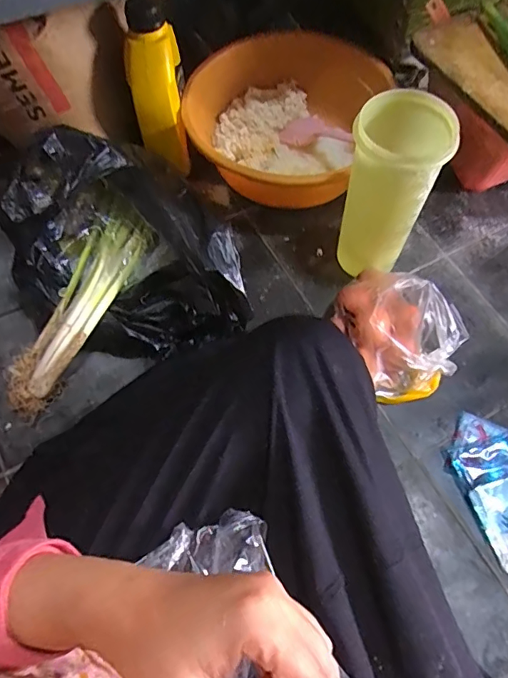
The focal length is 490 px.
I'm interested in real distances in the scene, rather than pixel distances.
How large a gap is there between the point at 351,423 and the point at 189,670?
0.675 ft

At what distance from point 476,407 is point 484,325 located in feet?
0.36

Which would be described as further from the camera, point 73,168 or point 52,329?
point 52,329

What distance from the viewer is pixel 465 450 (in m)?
0.53

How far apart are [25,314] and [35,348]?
0.11 metres

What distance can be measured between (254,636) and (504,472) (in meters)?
0.40

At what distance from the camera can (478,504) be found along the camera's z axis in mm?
508

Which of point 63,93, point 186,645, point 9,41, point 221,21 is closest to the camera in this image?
point 186,645

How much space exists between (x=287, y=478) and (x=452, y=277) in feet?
1.33

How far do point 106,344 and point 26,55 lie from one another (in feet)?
1.12

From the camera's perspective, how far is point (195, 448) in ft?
1.20

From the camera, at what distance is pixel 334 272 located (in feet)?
2.10

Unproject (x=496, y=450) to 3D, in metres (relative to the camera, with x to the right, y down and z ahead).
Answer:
(0.260, 0.120, 0.522)

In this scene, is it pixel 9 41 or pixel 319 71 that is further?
pixel 319 71

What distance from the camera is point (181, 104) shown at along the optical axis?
630 millimetres

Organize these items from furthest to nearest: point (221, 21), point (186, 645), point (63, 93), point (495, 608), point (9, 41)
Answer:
point (221, 21) > point (63, 93) > point (9, 41) > point (495, 608) > point (186, 645)

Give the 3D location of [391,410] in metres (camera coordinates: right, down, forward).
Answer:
(0.156, 0.081, 0.552)

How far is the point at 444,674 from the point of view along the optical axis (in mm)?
317

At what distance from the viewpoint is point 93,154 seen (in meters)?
0.47

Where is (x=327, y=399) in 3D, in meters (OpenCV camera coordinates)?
(0.056, 0.046, 0.370)

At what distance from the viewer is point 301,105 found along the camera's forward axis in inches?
28.61

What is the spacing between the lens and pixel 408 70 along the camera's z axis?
0.76 m

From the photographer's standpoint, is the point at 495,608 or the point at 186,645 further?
the point at 495,608
